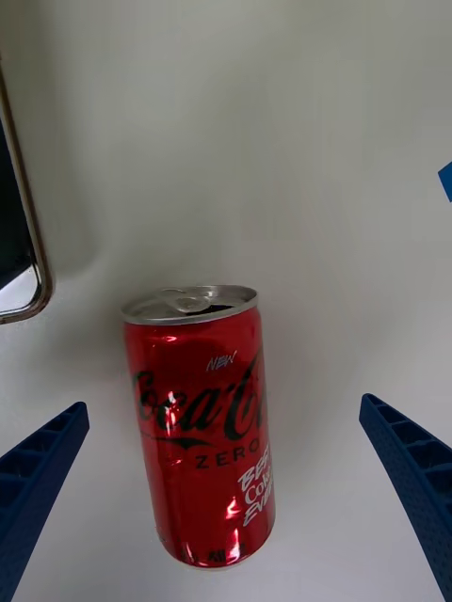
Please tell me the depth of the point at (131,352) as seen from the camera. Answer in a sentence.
The picture puts the point at (131,352) at a depth of 131 mm.

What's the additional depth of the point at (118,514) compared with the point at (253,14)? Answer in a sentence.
With the point at (253,14) set to zero depth, the point at (118,514) sits at 27 mm.

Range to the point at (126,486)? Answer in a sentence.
Along the camera's viewing axis, the point at (126,486) is 180 mm out.

